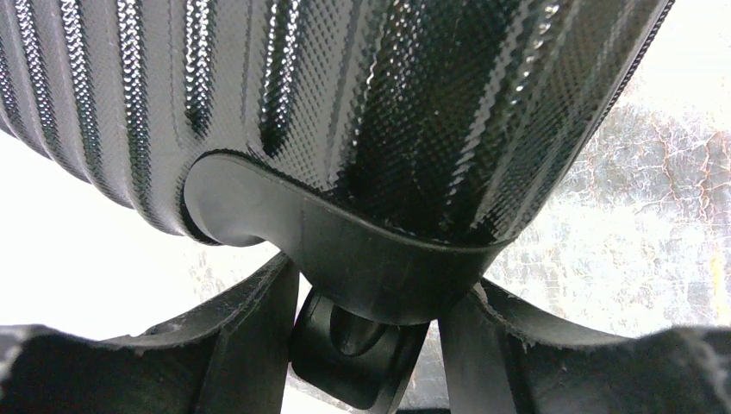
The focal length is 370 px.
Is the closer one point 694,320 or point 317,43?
point 317,43

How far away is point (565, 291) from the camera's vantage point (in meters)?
0.286

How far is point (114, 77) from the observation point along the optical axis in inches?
3.52

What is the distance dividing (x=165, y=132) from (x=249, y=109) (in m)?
0.028

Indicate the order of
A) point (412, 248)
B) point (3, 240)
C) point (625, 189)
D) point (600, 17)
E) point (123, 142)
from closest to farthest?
point (600, 17) < point (412, 248) < point (123, 142) < point (625, 189) < point (3, 240)

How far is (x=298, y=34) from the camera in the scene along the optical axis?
6.5 centimetres

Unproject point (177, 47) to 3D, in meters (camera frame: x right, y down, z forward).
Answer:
(-0.041, -0.034, 0.077)

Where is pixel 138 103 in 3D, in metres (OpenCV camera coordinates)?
(-0.056, -0.025, 0.089)

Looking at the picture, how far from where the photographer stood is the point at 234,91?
0.250ft

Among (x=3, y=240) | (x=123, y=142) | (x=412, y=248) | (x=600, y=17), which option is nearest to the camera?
(x=600, y=17)

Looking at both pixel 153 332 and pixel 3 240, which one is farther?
pixel 3 240

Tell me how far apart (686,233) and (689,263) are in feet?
0.071

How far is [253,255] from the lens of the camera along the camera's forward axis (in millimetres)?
437

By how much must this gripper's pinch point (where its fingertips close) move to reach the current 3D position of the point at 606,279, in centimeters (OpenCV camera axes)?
(17.3, 3.3, 11.9)

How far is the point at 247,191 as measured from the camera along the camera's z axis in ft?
0.285

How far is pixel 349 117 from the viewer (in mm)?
67

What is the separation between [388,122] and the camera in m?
0.065

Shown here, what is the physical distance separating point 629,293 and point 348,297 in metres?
0.263

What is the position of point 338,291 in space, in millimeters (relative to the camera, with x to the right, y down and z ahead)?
(-8, 20, 89)

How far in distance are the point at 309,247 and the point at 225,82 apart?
0.129 feet

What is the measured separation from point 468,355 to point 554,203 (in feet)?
0.681

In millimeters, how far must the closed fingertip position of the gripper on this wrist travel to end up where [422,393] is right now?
308

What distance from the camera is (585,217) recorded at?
0.260 meters

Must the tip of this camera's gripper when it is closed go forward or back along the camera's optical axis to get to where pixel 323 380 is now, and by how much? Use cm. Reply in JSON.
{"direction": "back", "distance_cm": 3.3}

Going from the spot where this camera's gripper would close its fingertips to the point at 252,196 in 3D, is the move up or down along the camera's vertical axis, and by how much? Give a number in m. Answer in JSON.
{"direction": "up", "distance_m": 0.021}

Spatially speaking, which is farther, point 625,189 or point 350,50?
point 625,189
